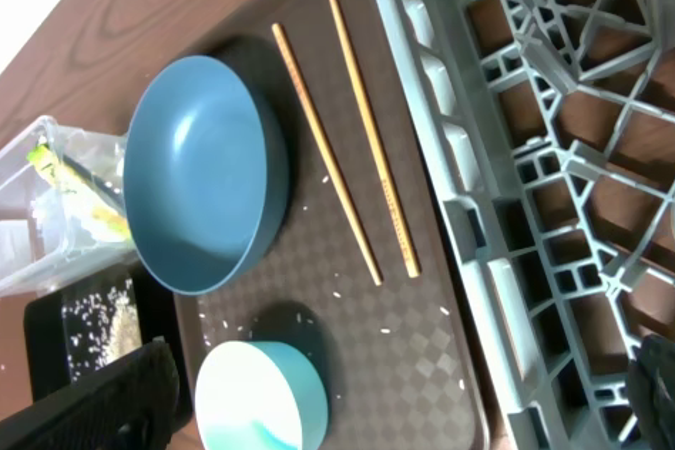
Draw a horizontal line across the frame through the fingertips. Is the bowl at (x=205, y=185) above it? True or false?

true

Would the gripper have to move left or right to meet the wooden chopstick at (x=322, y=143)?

left

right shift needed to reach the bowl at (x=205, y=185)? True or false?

false

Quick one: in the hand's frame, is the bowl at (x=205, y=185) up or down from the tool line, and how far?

9.4 centimeters down

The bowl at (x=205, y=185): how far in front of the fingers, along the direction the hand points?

34.5 centimeters

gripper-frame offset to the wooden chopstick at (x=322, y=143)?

6.0 centimeters to the left, 3.4 centimeters down and 28.5 centimeters forward

